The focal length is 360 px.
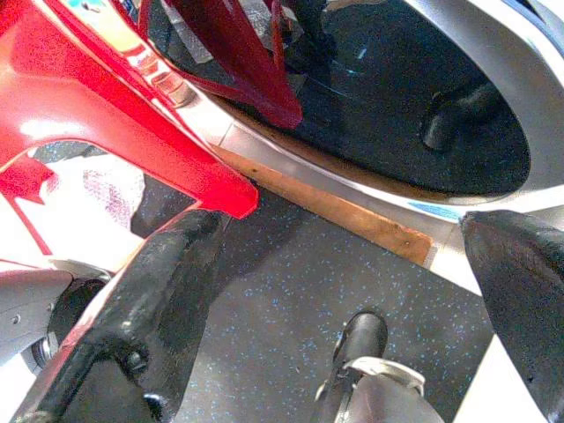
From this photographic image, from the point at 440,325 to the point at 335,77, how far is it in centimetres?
44.3

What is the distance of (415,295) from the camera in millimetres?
591

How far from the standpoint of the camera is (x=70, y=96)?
285 millimetres

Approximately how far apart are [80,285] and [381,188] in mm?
424

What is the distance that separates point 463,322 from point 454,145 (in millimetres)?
293

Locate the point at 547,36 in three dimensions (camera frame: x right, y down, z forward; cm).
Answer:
(10.5, -6.8, 13.9)

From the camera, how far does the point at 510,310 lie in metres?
0.081

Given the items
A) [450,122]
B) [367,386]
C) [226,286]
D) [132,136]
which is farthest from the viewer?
[226,286]

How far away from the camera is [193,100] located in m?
0.901

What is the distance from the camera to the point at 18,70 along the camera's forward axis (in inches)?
9.87

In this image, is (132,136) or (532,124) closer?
(532,124)

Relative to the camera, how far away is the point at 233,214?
2.032ft

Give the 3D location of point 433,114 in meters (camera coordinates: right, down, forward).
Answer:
(0.226, -0.141, 0.528)

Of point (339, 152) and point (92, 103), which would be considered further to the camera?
point (339, 152)

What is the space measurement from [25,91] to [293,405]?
578 mm

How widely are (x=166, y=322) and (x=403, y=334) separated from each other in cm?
60.1

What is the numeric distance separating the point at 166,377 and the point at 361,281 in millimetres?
571

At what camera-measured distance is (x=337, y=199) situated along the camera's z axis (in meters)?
0.697

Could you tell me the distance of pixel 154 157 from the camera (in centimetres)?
39.8

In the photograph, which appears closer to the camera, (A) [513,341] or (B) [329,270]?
(A) [513,341]

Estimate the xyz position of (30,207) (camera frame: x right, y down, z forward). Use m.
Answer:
(-0.512, -0.001, 0.708)

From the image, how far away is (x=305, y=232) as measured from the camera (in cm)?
63.1

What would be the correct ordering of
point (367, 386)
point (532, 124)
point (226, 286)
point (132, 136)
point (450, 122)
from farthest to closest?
1. point (226, 286)
2. point (450, 122)
3. point (132, 136)
4. point (367, 386)
5. point (532, 124)
